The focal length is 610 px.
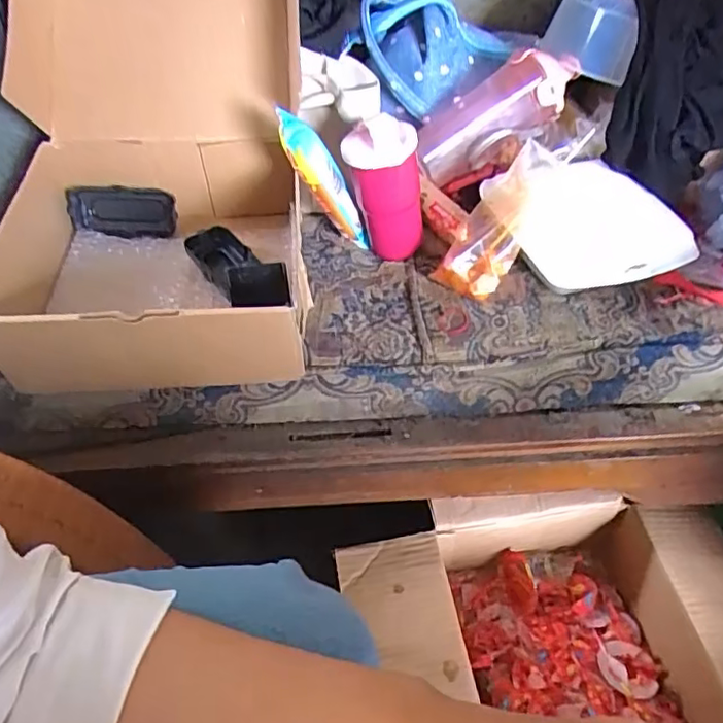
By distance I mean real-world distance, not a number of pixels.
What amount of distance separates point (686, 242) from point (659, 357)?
0.134 metres

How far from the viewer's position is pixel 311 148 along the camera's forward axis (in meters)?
0.591

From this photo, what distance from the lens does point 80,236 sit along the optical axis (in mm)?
673

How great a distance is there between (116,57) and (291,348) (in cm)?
69.9

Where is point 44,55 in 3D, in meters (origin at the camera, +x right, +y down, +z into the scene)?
(-0.498, -0.482, 0.955)

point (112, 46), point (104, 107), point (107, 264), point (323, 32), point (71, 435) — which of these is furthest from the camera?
point (104, 107)

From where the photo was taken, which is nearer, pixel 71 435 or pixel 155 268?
pixel 71 435

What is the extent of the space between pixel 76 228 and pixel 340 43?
377 mm

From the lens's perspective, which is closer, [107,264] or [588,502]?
[107,264]

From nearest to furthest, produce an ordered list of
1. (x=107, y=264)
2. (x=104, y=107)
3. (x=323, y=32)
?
(x=107, y=264), (x=323, y=32), (x=104, y=107)

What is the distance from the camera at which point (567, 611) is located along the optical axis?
714mm

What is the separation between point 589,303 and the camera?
0.635 m

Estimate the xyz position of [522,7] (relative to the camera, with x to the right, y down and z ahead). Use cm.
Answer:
(22.2, -48.8, 83.8)

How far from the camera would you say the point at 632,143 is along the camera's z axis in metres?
0.675

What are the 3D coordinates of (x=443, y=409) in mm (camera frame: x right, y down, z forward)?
(80, 47, 592)

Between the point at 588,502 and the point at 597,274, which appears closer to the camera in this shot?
the point at 597,274

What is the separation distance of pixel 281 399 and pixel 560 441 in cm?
27.2

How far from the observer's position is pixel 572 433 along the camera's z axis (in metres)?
0.584

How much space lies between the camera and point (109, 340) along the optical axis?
1.617ft

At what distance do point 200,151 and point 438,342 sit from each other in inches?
13.11

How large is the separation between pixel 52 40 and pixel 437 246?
0.697 m

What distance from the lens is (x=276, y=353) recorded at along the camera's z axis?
0.516 meters

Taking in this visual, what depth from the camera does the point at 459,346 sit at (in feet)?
1.942
